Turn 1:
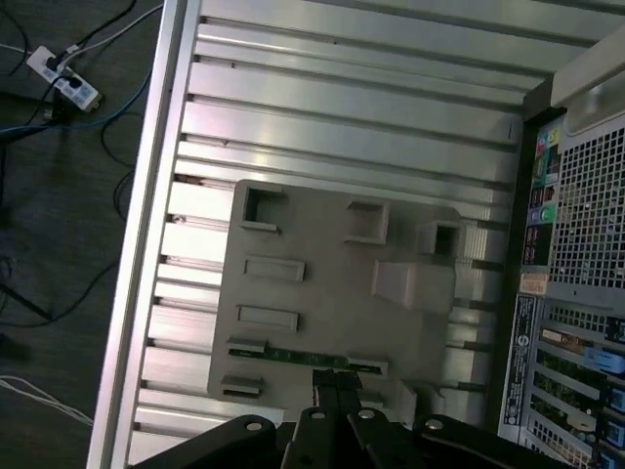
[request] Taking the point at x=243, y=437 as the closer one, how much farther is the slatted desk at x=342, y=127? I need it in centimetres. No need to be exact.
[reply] 27
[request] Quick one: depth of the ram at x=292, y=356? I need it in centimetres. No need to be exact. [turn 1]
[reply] 35
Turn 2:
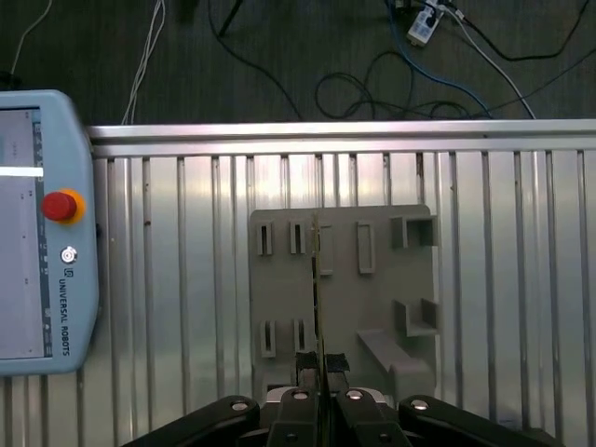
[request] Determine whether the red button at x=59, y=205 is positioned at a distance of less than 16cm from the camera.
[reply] no
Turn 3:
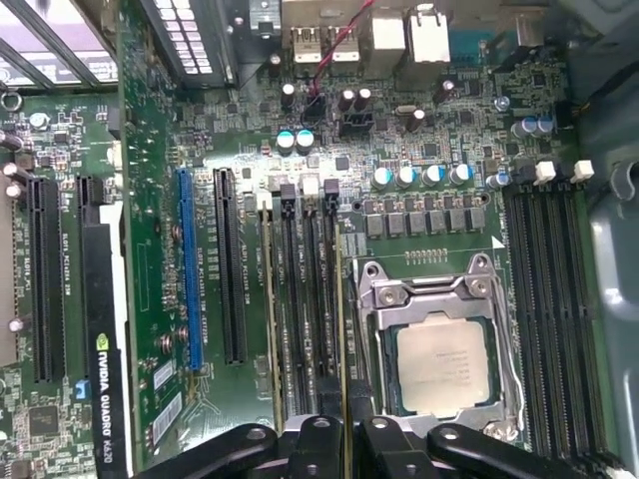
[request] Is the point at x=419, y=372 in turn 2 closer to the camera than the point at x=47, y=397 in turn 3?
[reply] no
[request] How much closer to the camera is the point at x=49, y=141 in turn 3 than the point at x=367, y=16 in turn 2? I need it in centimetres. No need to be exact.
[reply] 110
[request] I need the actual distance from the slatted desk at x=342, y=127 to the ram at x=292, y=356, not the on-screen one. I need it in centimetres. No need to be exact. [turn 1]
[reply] 22
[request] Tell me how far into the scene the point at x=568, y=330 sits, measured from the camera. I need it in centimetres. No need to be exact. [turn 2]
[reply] 44
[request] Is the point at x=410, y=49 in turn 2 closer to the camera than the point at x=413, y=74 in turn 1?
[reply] no
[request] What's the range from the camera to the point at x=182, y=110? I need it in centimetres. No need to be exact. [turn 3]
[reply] 19
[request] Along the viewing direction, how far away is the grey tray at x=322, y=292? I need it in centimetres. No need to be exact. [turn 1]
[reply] 36
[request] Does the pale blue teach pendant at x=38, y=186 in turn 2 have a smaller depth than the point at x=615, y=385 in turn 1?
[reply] no
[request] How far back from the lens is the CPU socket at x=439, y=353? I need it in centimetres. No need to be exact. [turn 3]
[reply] 19
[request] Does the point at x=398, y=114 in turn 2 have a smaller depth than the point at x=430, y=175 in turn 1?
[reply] no
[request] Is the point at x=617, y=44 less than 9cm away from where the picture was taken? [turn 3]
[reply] no
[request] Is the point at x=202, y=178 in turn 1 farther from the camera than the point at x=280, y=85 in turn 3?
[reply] yes
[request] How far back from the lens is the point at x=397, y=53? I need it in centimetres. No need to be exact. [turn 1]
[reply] 38
